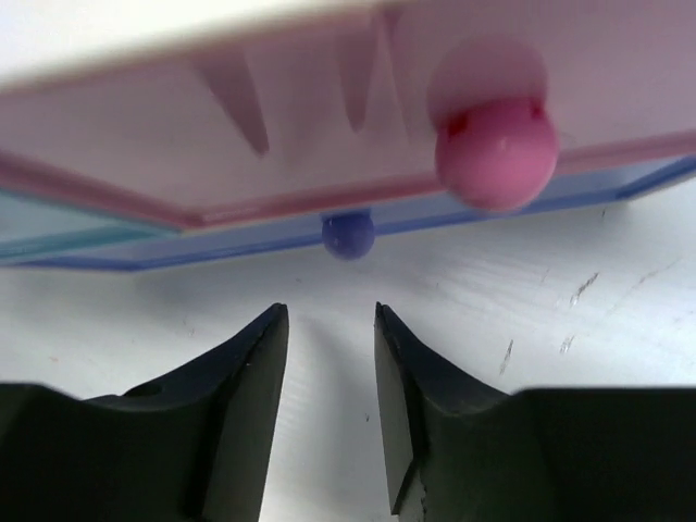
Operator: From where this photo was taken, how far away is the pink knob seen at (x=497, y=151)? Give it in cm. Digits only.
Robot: 6.3
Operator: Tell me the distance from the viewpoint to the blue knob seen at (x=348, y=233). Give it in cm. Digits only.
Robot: 14.2
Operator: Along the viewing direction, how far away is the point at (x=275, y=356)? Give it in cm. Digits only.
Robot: 12.6
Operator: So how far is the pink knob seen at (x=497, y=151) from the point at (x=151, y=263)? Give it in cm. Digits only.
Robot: 17.6
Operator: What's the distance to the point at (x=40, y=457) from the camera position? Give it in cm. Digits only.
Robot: 3.5
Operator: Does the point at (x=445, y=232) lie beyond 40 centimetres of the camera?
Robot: No
